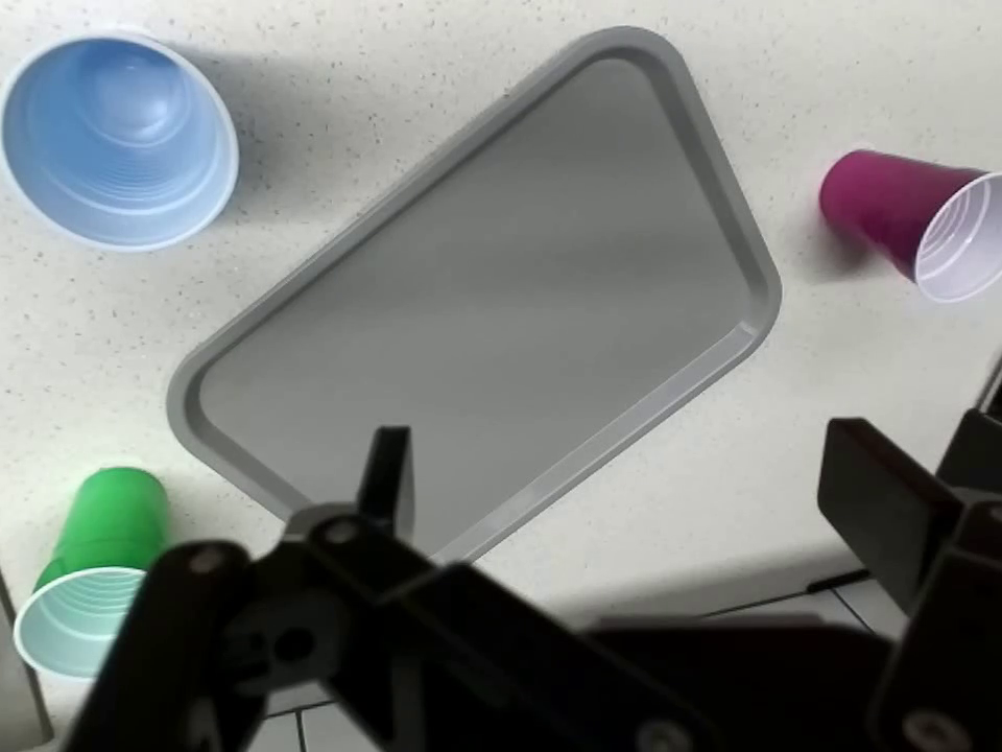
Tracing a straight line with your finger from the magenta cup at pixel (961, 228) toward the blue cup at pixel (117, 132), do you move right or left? Left
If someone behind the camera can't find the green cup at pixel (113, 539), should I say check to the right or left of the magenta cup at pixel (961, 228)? Left
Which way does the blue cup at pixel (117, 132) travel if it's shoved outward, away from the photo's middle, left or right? Left
